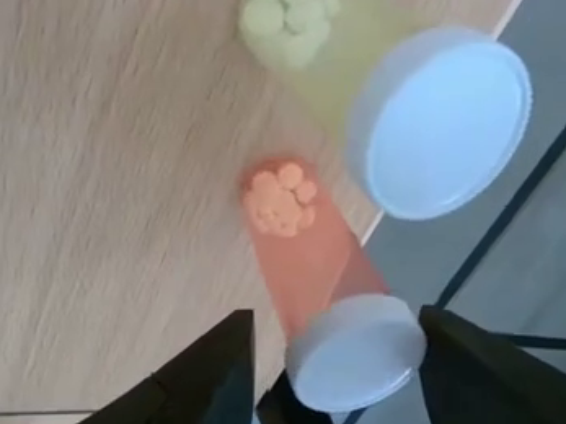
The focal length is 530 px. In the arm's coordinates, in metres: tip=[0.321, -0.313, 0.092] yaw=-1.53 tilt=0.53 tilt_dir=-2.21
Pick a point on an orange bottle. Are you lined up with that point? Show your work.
Orange bottle: at (322, 297)
Going straight down, the gripper lands at: (336, 330)
Gap right in the image: about -0.003 m
Gap up in the image: about 0.008 m
Image right, in the arm's axes = (cos(yaw), sin(yaw)) = (cos(-1.53), sin(-1.53)) = (0.041, -0.999)
Image up, in the arm's axes = (-sin(yaw), cos(yaw)) = (0.999, 0.041)
Move = gap right * image right + gap up * image up = -0.003 * (0.041, -0.999) + 0.008 * (0.999, 0.041) = (0.008, 0.003) m
Goal = tip + move = (0.321, -0.313) + (0.008, 0.003) = (0.329, -0.310) m
Distance to move = sqrt(0.008^2 + 0.003^2) = 0.009 m
Lined up (within 0.02 m)? 0.009 < 0.02, so yes
